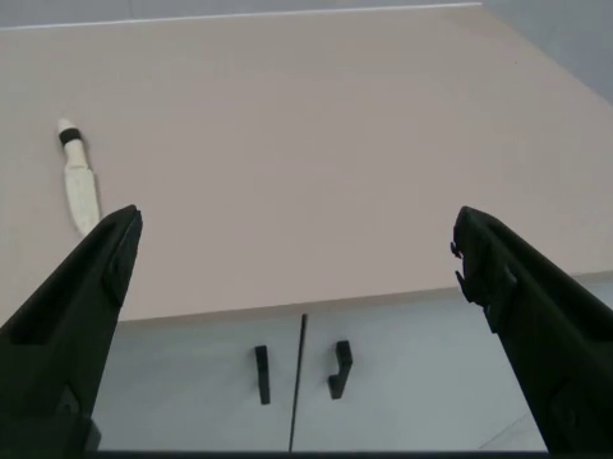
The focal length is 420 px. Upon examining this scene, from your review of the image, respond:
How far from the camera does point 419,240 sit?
0.38m

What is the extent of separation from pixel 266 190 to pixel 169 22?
1.306 feet

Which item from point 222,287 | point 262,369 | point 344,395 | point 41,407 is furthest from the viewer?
point 344,395

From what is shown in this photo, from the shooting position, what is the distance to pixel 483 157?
46.0cm

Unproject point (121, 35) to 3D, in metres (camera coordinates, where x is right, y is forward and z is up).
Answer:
(-0.270, 0.587, 0.286)

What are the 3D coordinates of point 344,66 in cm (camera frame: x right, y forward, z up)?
(5.0, 56.7, 22.0)

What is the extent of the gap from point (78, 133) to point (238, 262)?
0.24 metres

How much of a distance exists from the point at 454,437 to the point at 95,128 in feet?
2.47

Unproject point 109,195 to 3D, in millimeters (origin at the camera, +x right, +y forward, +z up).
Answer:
(-188, 383, 32)

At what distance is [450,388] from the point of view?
564mm

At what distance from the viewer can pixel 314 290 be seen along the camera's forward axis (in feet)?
1.11

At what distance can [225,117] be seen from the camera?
47.4 cm

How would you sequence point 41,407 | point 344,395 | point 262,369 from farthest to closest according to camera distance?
1. point 344,395
2. point 262,369
3. point 41,407

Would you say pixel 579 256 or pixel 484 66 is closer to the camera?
pixel 579 256

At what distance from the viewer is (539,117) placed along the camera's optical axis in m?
0.52

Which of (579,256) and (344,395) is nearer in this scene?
(579,256)

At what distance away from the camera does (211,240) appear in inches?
14.16

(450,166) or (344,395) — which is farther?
(344,395)

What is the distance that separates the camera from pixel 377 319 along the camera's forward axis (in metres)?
0.40

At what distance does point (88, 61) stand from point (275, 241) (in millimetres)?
394

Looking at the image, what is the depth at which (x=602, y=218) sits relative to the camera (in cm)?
41.1

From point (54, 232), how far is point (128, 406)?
0.807 ft

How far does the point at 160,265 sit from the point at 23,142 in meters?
0.24
